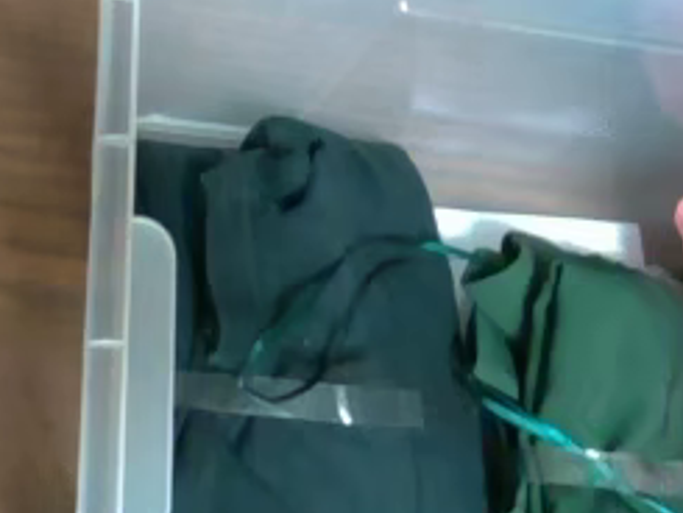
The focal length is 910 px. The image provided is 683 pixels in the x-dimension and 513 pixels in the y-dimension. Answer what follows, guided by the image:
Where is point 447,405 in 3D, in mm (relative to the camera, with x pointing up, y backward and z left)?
(-52, -330, -34)

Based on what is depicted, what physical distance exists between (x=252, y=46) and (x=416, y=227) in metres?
0.09

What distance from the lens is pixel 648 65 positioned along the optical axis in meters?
0.35

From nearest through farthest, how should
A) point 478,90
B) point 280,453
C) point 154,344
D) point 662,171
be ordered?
point 154,344 → point 280,453 → point 478,90 → point 662,171

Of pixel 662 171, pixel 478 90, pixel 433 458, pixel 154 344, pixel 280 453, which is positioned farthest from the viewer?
pixel 662 171

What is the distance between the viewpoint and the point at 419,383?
0.33m

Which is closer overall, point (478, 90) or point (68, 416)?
point (68, 416)

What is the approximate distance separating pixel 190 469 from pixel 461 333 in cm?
11.5

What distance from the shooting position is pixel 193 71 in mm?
322

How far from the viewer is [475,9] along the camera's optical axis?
31.1 cm

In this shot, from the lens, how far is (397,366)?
0.32 meters

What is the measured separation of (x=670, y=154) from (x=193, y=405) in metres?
0.24

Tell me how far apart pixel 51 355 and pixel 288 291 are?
3.58 inches

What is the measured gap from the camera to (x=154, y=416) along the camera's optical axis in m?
0.22

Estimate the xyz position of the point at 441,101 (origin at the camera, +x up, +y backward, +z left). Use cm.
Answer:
(5.9, -36.2, -3.6)

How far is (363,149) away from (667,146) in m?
0.15

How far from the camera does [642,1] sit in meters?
0.32

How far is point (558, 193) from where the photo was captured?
0.42 metres

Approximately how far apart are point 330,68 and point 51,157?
0.369 feet

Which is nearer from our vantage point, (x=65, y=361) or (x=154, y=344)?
(x=154, y=344)

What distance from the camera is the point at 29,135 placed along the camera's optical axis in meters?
0.34

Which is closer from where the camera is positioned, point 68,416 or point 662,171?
point 68,416

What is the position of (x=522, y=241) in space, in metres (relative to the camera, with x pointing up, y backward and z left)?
(0.006, -0.356, -0.064)
